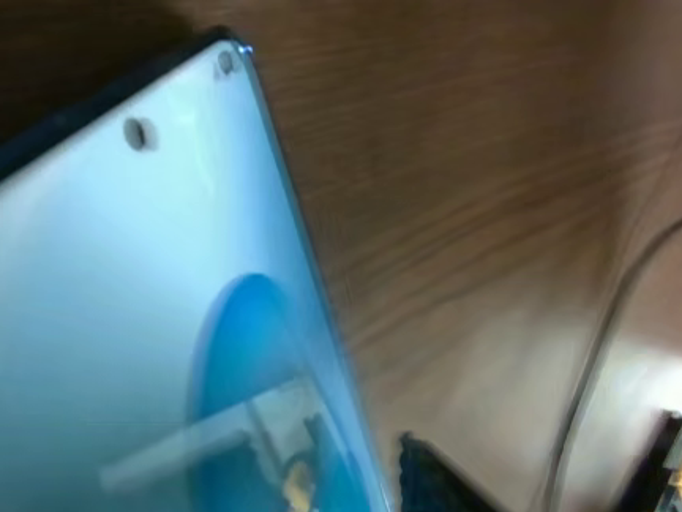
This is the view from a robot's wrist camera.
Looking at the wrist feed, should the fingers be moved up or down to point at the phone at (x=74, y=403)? up
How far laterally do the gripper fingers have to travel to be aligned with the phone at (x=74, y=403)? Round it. left by 3 cm
